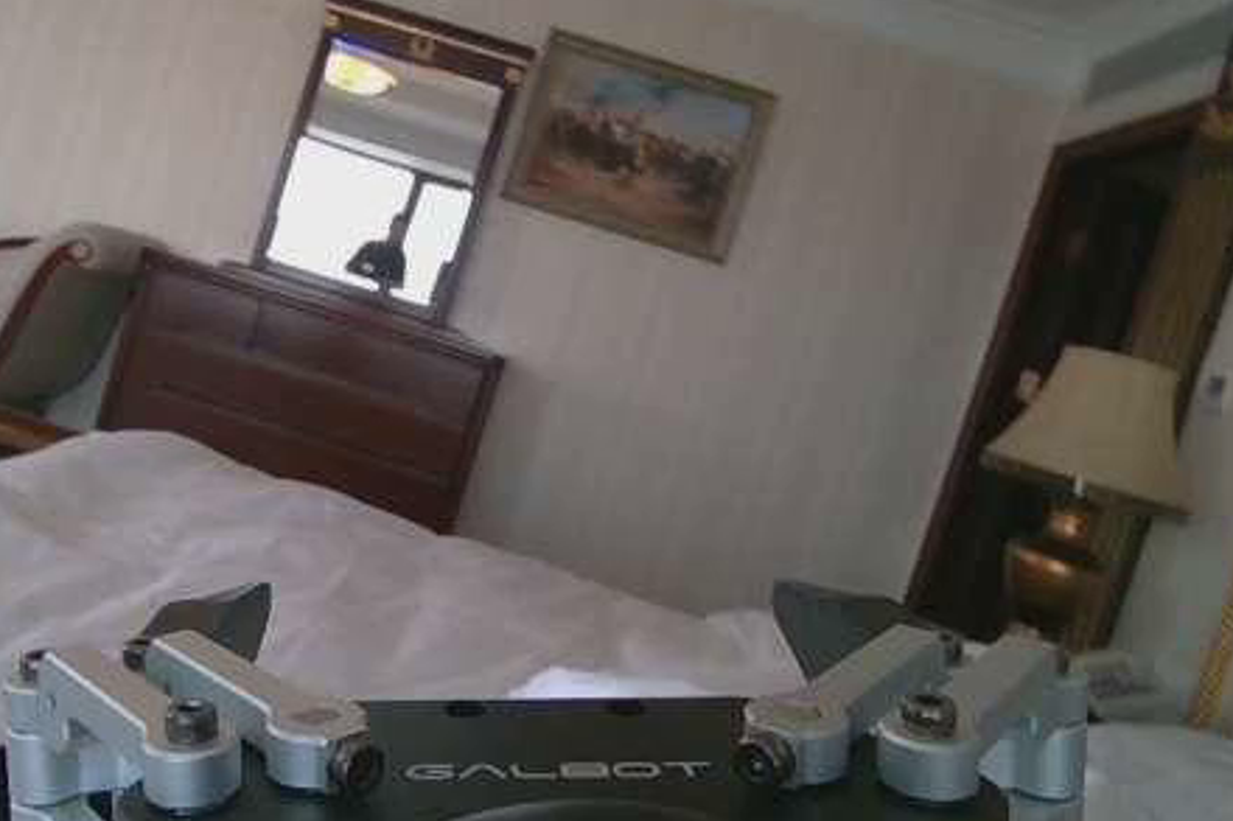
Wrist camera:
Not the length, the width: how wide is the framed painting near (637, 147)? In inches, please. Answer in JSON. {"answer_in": 30.8}
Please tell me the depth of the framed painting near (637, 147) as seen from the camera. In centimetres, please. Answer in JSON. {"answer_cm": 371.7}
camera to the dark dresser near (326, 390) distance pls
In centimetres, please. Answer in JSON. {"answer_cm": 331.2}
